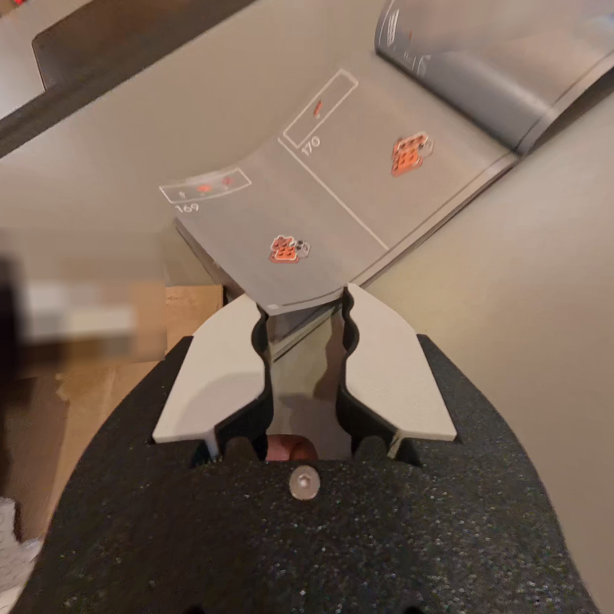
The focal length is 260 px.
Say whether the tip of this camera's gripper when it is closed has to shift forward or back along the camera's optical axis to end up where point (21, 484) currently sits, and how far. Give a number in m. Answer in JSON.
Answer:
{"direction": "forward", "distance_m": 0.022}

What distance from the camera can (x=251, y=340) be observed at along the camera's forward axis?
0.090 m

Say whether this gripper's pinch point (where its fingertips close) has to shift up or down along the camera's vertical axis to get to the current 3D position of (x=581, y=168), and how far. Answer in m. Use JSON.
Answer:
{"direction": "up", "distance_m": 0.071}

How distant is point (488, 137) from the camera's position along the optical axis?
152 mm

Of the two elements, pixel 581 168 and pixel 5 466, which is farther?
pixel 5 466

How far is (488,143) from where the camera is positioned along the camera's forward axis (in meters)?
0.148

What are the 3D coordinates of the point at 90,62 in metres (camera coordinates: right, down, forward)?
(-0.207, -0.234, 0.246)

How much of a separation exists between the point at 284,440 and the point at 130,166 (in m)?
0.240

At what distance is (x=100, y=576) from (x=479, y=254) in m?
0.187

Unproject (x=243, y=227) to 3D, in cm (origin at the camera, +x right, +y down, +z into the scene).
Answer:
(-4.1, -5.1, 16.6)

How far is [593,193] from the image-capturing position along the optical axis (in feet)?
0.481

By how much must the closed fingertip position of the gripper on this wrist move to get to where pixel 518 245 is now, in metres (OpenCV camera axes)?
(0.122, -0.026, 0.004)

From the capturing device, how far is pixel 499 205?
0.154 meters

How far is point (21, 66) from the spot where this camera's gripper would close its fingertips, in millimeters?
392

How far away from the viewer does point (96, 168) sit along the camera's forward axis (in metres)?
0.217

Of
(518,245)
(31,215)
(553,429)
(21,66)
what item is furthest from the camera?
(21,66)

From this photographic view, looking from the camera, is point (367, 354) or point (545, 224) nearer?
point (367, 354)

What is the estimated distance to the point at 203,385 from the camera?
0.074 metres

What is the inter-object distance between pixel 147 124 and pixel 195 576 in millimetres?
288

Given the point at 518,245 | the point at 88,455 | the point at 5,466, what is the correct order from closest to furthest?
the point at 88,455 → the point at 518,245 → the point at 5,466

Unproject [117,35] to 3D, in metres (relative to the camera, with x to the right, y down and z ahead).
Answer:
(-0.182, -0.261, 0.247)

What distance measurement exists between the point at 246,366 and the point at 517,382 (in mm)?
141

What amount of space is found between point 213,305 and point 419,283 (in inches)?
5.06

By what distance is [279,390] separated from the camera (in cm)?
15.5

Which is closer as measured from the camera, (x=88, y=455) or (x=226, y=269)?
(x=88, y=455)

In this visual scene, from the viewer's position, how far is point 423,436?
0.202 ft

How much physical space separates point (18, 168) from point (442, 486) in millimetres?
376
